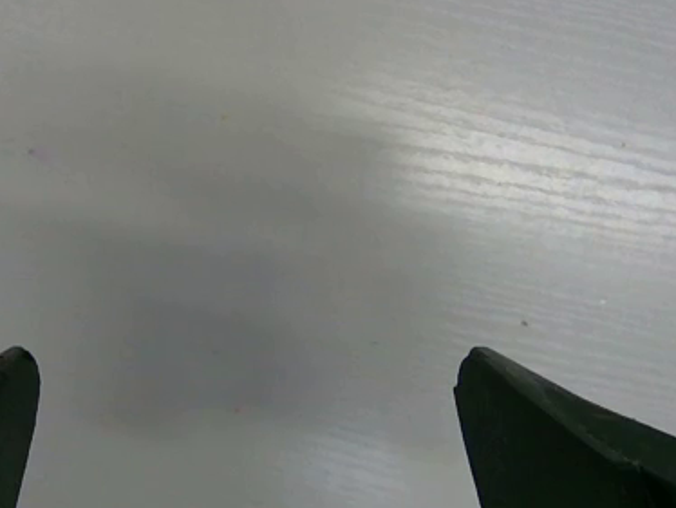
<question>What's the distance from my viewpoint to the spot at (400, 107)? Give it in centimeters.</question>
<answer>26.4 cm</answer>
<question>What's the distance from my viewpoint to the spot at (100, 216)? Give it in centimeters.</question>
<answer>27.2 cm</answer>
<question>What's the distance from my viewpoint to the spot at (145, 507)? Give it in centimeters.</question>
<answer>28.7 cm</answer>
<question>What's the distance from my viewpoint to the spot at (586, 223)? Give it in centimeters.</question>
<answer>26.8 cm</answer>
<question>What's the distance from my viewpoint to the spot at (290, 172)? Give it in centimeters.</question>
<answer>26.8 cm</answer>
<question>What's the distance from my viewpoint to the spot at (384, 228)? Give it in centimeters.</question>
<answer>27.0 cm</answer>
